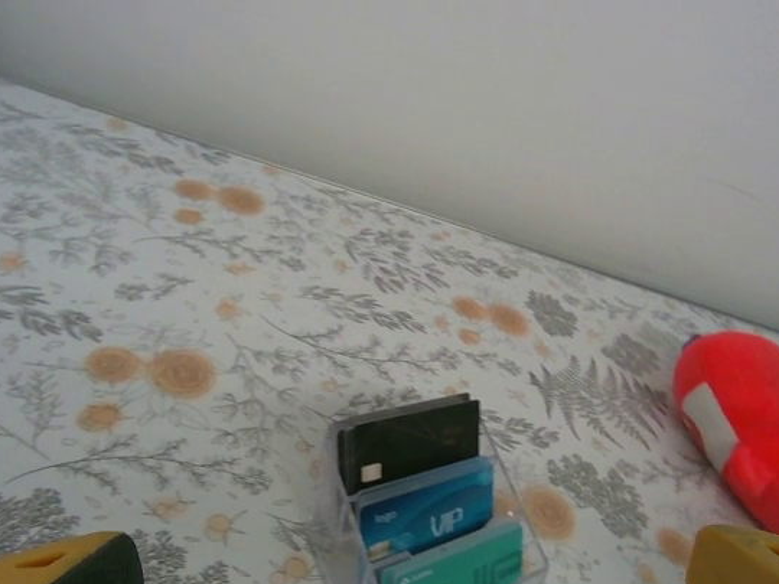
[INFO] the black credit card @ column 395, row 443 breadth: 38 millimeters
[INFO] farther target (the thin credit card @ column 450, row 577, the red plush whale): the red plush whale
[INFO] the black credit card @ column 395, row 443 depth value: 304 millimeters
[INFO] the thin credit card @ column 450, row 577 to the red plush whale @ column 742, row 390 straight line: 301 millimeters
